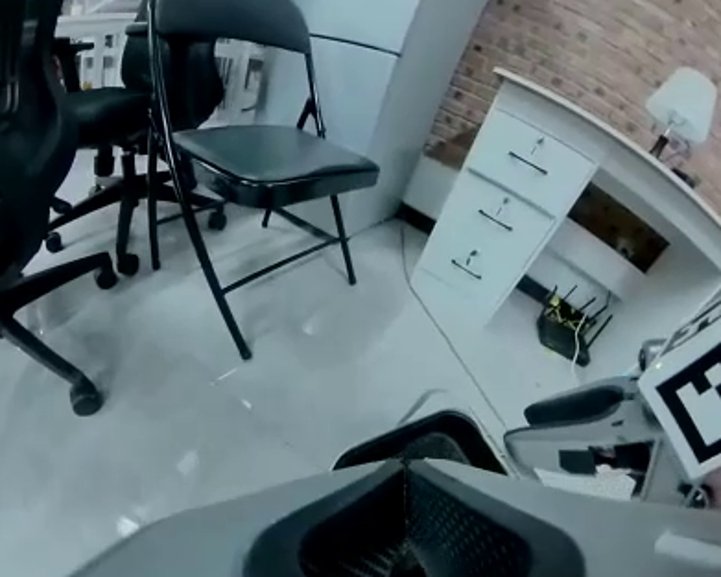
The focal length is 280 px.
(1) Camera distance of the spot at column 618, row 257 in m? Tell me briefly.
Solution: About 0.889m from the camera.
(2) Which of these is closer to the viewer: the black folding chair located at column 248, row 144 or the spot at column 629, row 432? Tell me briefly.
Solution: The spot at column 629, row 432.
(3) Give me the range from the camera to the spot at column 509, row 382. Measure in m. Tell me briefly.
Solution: That's 0.782m.
